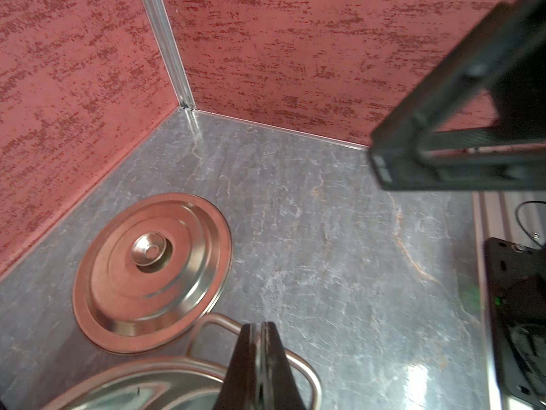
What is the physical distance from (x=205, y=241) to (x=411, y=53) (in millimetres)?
484

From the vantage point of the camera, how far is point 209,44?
1.821 ft

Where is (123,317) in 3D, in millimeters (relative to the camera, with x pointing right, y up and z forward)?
(-218, -152, 320)

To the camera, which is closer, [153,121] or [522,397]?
[522,397]

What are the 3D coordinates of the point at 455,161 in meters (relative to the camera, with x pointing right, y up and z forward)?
(0.051, 0.011, 0.067)

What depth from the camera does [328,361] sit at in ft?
0.988

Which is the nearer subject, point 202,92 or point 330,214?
point 330,214

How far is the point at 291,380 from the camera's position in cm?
6.7

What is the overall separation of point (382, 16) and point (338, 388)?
0.538m

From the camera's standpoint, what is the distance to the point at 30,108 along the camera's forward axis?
14.67 inches

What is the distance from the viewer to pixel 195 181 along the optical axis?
19.05 inches

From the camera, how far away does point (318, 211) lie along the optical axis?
0.432 meters

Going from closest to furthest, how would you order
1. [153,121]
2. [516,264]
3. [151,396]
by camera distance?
[151,396]
[516,264]
[153,121]

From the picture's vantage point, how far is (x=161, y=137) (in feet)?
1.881

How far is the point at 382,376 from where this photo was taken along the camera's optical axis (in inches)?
11.49

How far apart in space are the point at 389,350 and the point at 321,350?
0.086 metres

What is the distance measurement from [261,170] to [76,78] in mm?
401

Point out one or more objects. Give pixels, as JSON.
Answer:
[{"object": "wire loop handle", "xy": [218, 317]}]
